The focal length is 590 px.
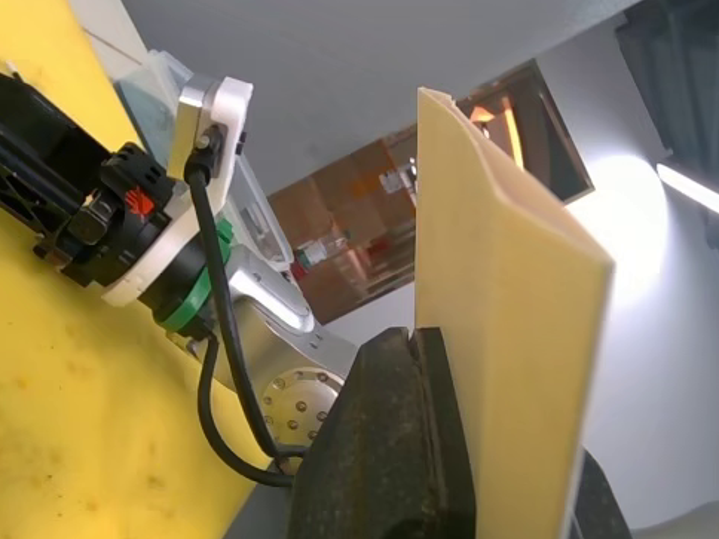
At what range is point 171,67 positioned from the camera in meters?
0.501

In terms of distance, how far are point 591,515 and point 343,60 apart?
2.935 feet

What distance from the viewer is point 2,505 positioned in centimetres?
18.5

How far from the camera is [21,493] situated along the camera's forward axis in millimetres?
194

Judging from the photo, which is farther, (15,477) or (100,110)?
(100,110)

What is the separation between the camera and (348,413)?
6.7cm

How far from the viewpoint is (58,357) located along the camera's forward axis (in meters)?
0.246

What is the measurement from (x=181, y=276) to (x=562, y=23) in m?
0.837

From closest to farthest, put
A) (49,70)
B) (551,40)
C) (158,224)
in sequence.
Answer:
(158,224)
(49,70)
(551,40)

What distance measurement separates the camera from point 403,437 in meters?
0.062

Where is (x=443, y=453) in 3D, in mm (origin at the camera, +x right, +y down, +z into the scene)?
(9, 19, 60)

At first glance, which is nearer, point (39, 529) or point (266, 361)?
point (39, 529)

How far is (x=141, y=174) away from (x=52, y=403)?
10.2cm

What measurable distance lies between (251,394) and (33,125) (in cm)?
14.8

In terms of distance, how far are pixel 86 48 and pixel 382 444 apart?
494 mm

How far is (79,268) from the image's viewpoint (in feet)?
0.859

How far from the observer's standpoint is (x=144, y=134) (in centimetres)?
49.0

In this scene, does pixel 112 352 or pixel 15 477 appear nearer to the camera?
pixel 15 477

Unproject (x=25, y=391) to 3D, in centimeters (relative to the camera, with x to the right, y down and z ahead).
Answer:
(-12.6, 4.6, 22.0)

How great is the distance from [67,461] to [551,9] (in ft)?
2.957

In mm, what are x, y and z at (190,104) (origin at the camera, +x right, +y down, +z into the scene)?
(-64, -62, 226)

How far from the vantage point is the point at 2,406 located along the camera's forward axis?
0.206 meters

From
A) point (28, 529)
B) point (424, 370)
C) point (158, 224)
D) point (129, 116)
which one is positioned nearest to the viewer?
point (424, 370)
